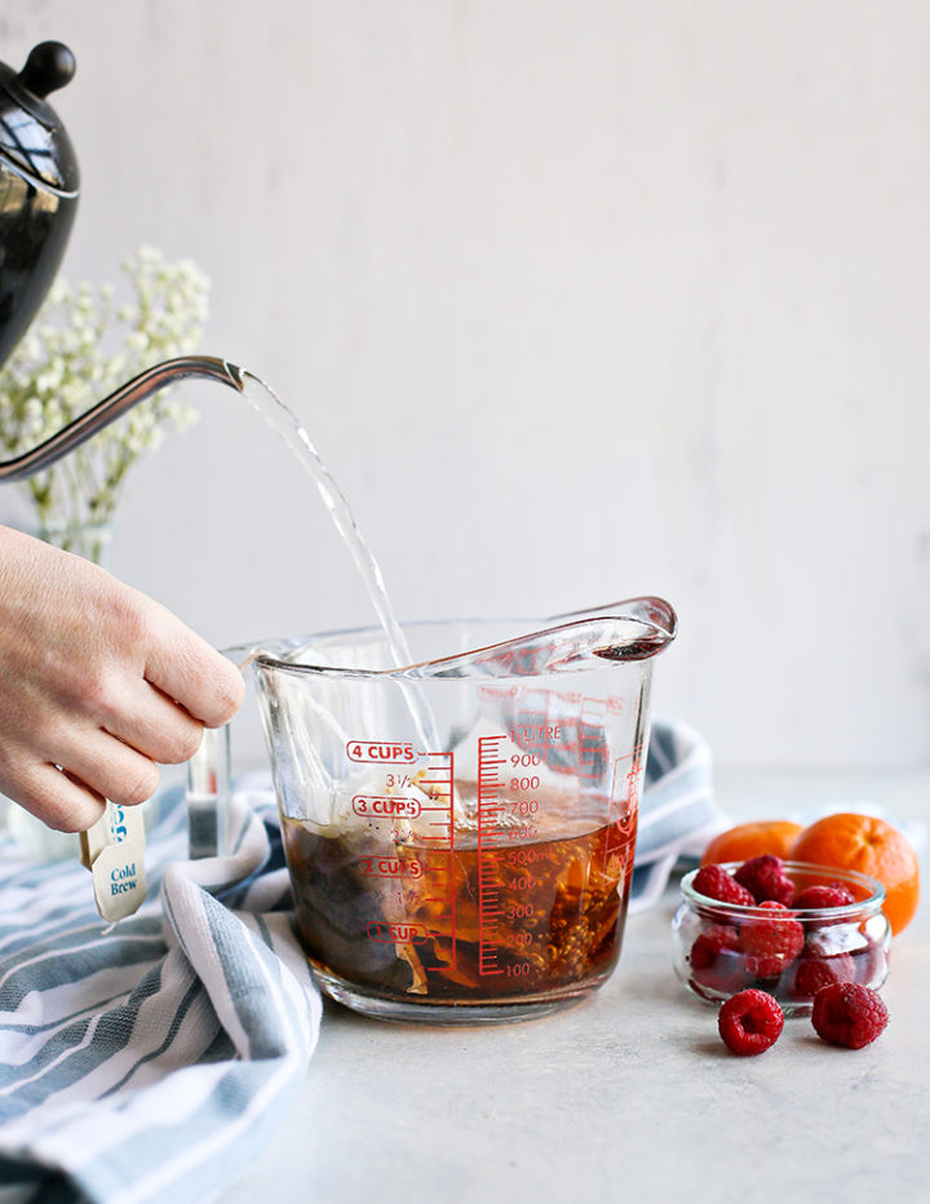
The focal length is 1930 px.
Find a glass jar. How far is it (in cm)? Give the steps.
Location: (783, 942)
Opposite edges: (674, 950), (889, 932)
Span in pixels = sqrt((889 - 674)**2 + (950 - 932)**2) = 216 px
Actual span ~ 7.9 cm
Distance = focal length * actual span / span in pixels = 1930 * 7.9 / 216 = 70.6 cm
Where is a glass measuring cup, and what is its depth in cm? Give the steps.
Location: (464, 808)
Opposite edges: (386, 1017), (526, 622)
Span in pixels = sqrt((526 - 386)**2 + (1017 - 622)**2) = 419 px
Actual span ~ 14.8 cm
Distance = focal length * actual span / span in pixels = 1930 * 14.8 / 419 = 68.2 cm
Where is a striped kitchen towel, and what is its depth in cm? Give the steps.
Location: (673, 809)
Opposite edges: (650, 904), (689, 726)
Span in pixels = sqrt((689 - 650)**2 + (904 - 726)**2) = 182 px
Actual span ~ 8.1 cm
Distance = focal length * actual span / span in pixels = 1930 * 8.1 / 182 = 85.9 cm
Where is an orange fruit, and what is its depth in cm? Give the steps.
Location: (867, 858)
Opposite edges: (813, 823), (919, 894)
Span in pixels = sqrt((919 - 813)**2 + (894 - 823)**2) = 128 px
Actual span ~ 5.2 cm
Distance = focal length * actual span / span in pixels = 1930 * 5.2 / 128 = 78.4 cm
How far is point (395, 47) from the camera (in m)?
1.10
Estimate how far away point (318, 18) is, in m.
1.10
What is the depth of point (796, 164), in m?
1.11
